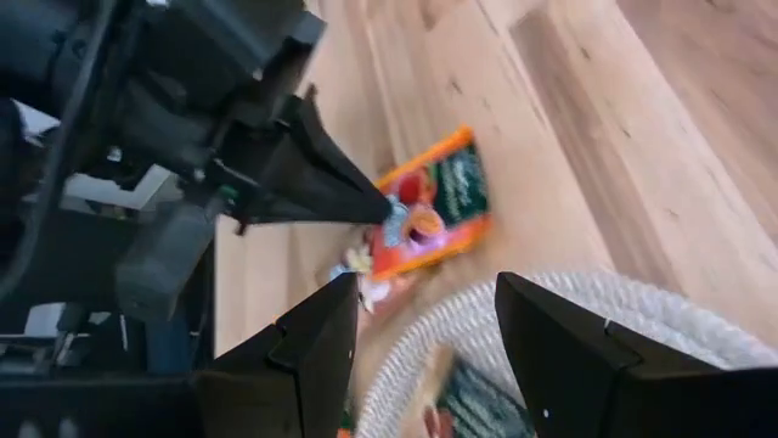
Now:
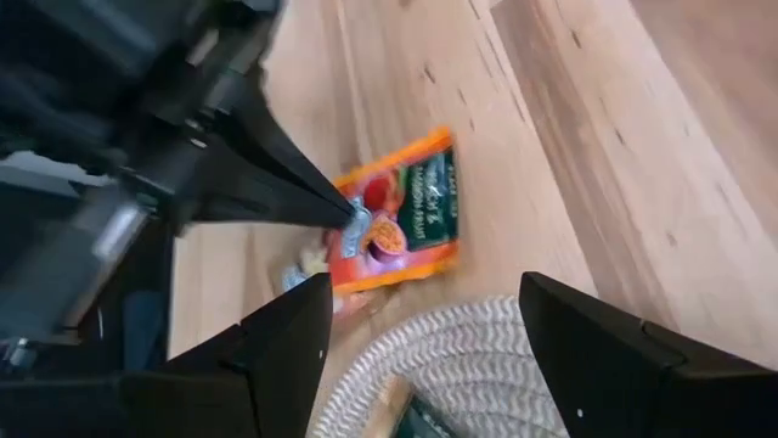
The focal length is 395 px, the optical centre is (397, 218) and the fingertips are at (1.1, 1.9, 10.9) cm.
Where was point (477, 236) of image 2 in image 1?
[505, 214]
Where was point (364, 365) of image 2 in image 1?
[410, 338]
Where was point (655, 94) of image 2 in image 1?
[654, 97]
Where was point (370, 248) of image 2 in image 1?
[411, 234]
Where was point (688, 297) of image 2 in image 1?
[692, 269]
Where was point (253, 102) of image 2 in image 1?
[308, 113]
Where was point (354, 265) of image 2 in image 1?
[398, 252]
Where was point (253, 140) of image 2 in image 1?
[312, 144]
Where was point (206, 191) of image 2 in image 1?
[276, 187]
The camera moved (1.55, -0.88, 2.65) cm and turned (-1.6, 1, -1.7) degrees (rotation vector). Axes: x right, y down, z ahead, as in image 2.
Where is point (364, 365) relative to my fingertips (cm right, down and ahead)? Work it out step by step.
Match in image 1: (410, 338)
Lens distortion: small
With the camera's turn undone = (410, 338) rotated by (1.6, -1, 1.7) degrees = (400, 326)
Shift in y = 326 - 365 = -39 px
Pixels from centre = 326 - 218 = 108 px
Depth = (focal length * move down - pixels from centre * move ahead) / shift = (395 * (-0.88) - 108 * 2.65) / (-39) = (-347.6 - 286.2) / (-39) = -633.8 / (-39) = 16.3 cm
Right of the camera = (x - centre x) * depth / focal length = (364 - 397) * 16.3 / 395 = -1.4 cm
Down from the camera = (y - centre y) * depth / focal length = (365 - 218) * 16.3 / 395 = 6.1 cm
Offset = (right, down, depth) - fingertips = (-1.4, 6.1, 16.3) - (1.1, 1.9, 10.9) = (-2.5, 4.2, 5.4) cm
Between the fingers? no
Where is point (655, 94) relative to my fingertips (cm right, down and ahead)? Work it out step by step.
Match in image 1: (654, 97)
Lens distortion: small
With the camera's turn undone = (654, 97) rotated by (1.6, -1, 1.7) degrees = (650, 94)
Shift in x = 650 - 655 = -5 px, too small to triangulate
Estimated depth ~ 12.3 cm
Right of the camera ~ 8.2 cm
Down from the camera ~ -3.9 cm
Offset = (right, down, depth) - fingertips = (8.2, -3.9, 12.3) - (1.1, 1.9, 10.9) = (7.1, -5.8, 1.4) cm
Between the fingers? no
